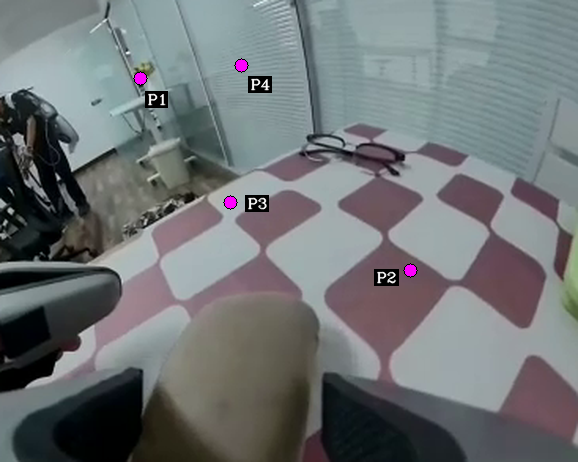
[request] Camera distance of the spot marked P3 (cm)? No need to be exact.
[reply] 28
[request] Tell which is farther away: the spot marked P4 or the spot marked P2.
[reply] spot marked P4
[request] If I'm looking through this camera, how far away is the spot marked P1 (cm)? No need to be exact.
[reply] 177
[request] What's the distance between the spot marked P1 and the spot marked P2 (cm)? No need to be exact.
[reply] 260
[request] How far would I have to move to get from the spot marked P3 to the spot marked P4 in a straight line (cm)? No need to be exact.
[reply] 133
